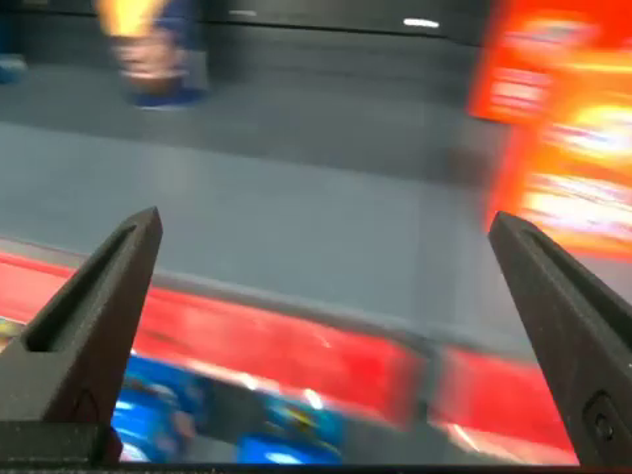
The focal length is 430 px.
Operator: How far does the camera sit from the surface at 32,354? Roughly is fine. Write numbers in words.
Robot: three inches
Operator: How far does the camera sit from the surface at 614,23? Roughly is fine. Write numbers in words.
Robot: eleven inches
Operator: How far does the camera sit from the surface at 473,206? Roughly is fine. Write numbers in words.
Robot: eleven inches
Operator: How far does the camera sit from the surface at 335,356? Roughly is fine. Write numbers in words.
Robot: eight inches
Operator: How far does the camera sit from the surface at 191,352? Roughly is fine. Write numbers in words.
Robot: nine inches
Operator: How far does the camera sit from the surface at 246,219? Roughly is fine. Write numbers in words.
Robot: eleven inches
